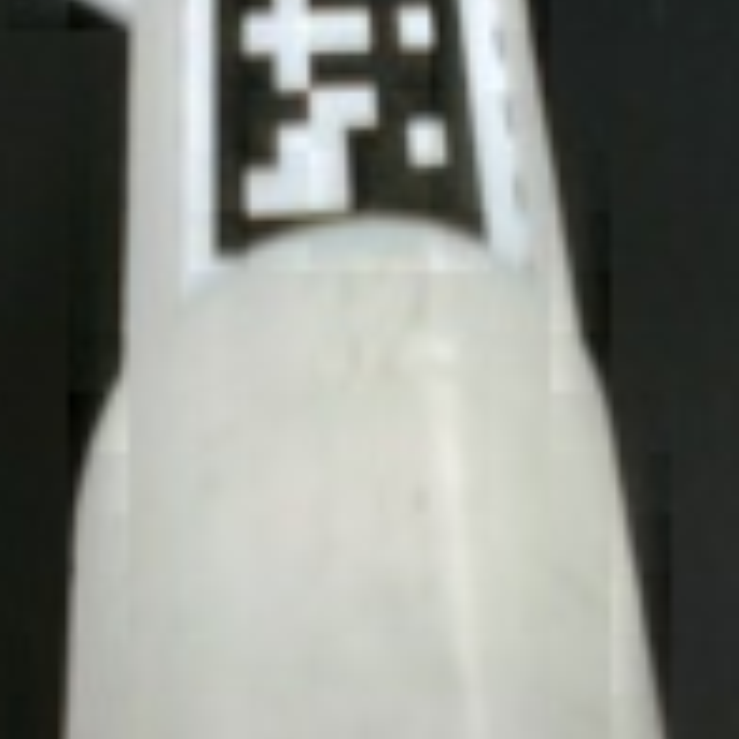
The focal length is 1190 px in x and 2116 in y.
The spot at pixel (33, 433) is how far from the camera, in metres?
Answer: 0.144 metres.
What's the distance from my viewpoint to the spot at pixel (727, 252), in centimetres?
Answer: It's about 15.7 centimetres away.
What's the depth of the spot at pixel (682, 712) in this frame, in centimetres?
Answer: The camera is 13.8 centimetres from the spot at pixel (682, 712).
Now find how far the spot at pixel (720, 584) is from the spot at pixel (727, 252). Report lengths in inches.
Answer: They're about 1.1 inches apart.
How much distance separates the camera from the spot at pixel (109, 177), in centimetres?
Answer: Depth: 15.7 centimetres.
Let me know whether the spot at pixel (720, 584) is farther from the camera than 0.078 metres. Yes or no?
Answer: yes
